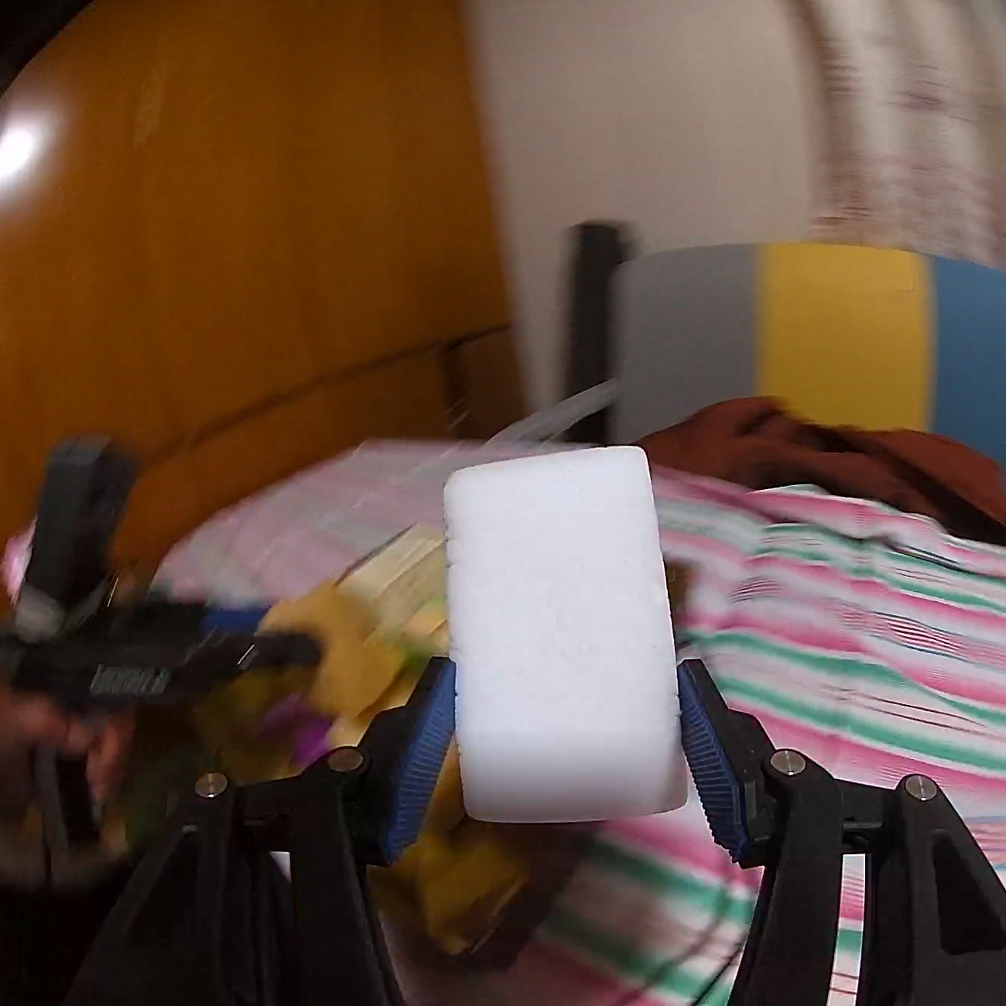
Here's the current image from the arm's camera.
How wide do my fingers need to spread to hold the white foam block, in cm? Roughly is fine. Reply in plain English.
The physical width of the white foam block comes out to 5 cm.
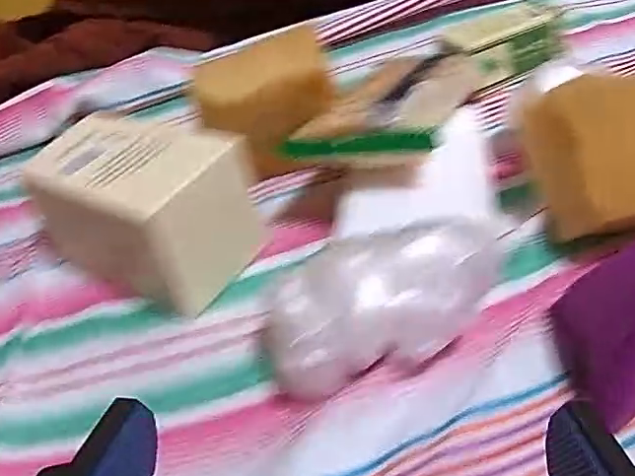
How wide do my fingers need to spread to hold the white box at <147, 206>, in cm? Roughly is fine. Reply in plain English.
The physical width of the white box at <147, 206> comes out to 7 cm.
